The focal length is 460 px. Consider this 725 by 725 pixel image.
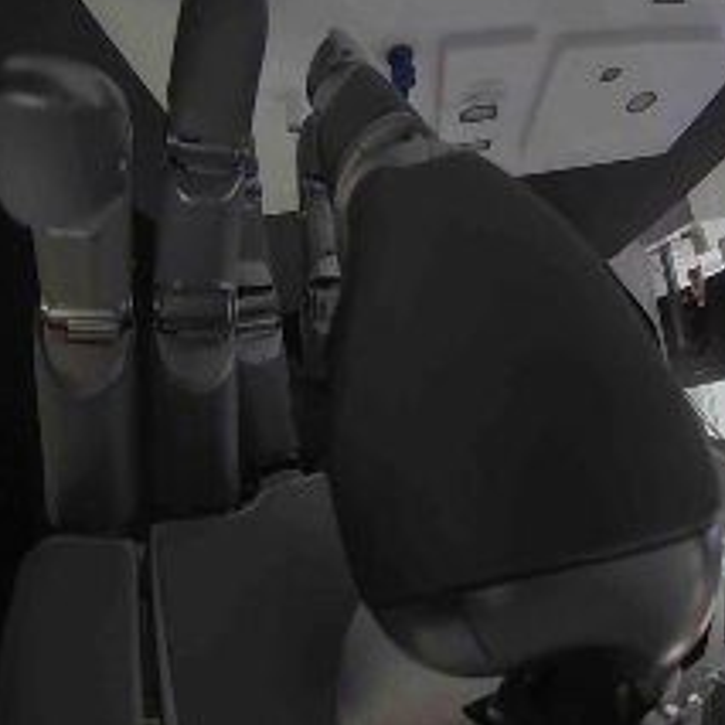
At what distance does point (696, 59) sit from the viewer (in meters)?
0.209

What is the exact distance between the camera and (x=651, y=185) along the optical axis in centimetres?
41.2

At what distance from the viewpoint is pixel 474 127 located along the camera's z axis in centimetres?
26.7

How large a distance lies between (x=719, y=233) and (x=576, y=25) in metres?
1.697

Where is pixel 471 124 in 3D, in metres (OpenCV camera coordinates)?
(0.069, -0.118, 0.264)

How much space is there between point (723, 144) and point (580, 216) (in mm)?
174

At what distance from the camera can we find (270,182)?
325mm

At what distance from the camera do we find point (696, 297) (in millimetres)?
1496

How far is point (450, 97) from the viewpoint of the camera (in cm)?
23.6

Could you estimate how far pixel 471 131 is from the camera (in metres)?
0.271

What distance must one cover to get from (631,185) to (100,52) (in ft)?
1.543

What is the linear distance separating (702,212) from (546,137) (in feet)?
4.804

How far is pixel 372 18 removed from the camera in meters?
0.185

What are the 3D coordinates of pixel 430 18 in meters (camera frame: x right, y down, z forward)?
(0.033, -0.129, 0.188)

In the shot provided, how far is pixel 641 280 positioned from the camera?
1479 mm

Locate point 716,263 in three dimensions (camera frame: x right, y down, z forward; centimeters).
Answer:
(138.9, -22.1, 146.1)
